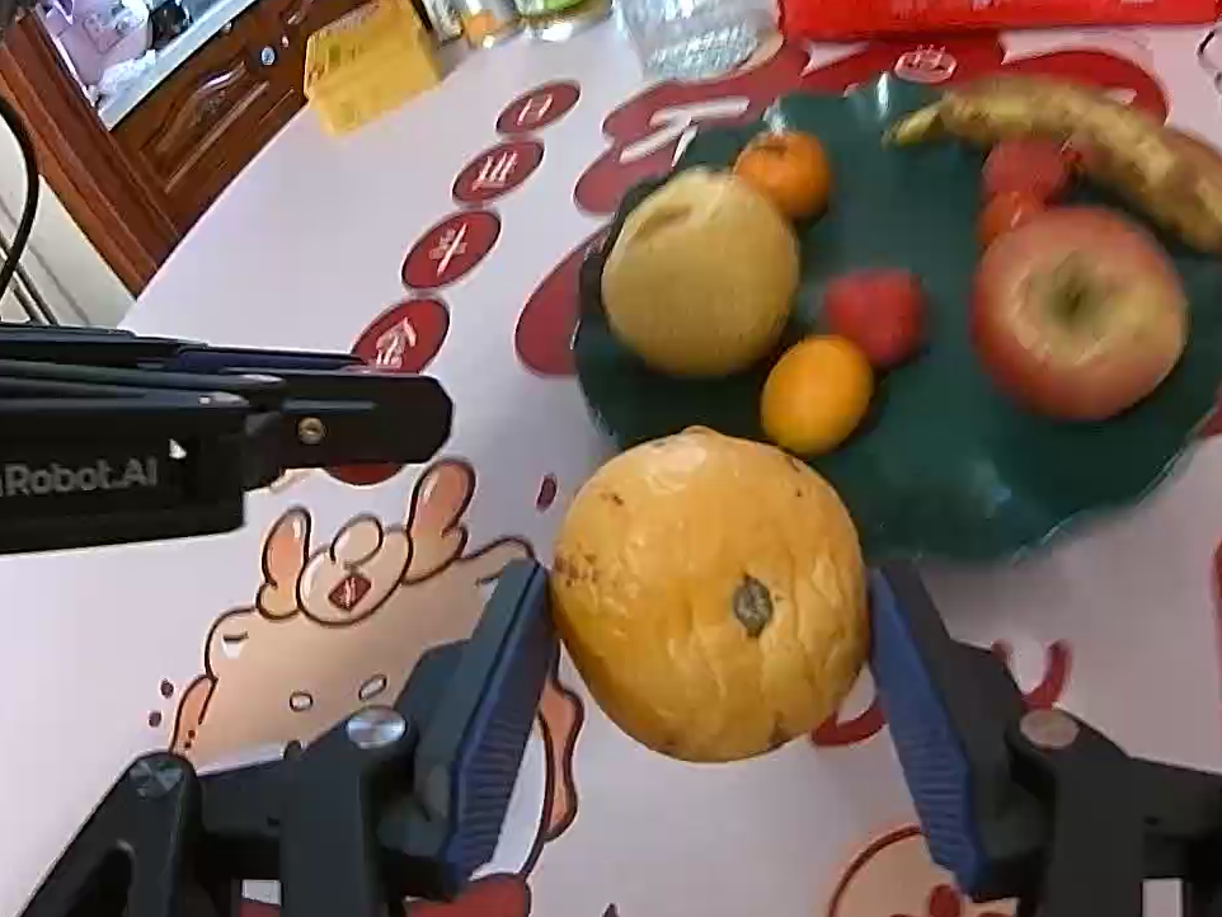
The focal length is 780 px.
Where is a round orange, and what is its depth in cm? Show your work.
Pixel: (786, 163)
Opposite edges: (755, 138), (827, 199)
Size in pixels = sqrt((827 - 755)**2 + (199 - 138)**2) = 94 px
True size ~ 3.9 cm
Distance = focal length * true size / size in pixels = 780 * 3.9 / 94 = 32.4 cm
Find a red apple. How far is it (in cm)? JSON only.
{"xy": [1076, 295], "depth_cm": 19.7}
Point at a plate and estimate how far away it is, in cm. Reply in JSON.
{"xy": [949, 466], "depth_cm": 22.9}
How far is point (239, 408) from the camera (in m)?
0.093
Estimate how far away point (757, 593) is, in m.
0.110
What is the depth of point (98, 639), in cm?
26.7
